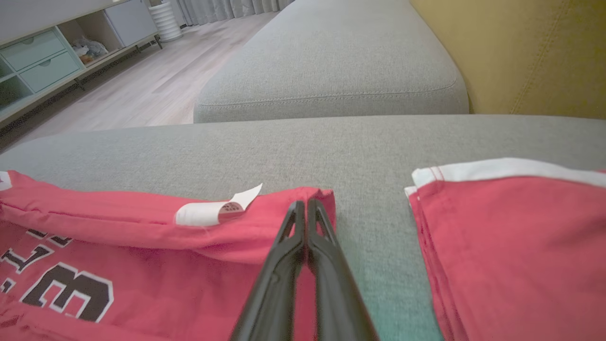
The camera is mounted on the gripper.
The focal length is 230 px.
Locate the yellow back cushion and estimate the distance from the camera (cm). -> (521, 47), 30.5 centimeters
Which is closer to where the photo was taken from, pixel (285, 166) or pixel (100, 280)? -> pixel (100, 280)
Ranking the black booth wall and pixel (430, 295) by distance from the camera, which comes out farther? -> not in view
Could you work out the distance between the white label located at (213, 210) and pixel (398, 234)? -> 11.7 centimeters
